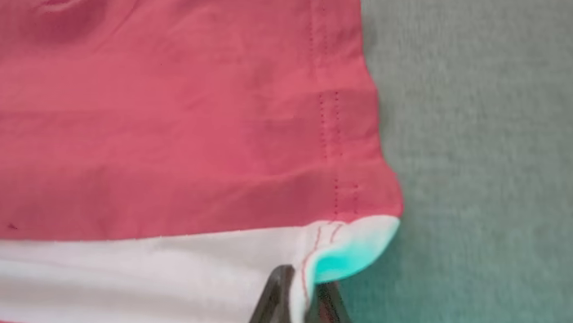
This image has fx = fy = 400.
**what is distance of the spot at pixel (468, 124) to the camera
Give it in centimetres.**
13.6 centimetres

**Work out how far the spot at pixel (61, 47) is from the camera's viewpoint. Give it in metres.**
0.174 metres

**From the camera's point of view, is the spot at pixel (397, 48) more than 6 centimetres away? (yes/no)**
yes

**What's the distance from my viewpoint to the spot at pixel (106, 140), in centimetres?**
14.5 centimetres

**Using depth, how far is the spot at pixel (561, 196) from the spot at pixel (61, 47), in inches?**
7.6 inches

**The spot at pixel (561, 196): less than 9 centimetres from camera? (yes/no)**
no

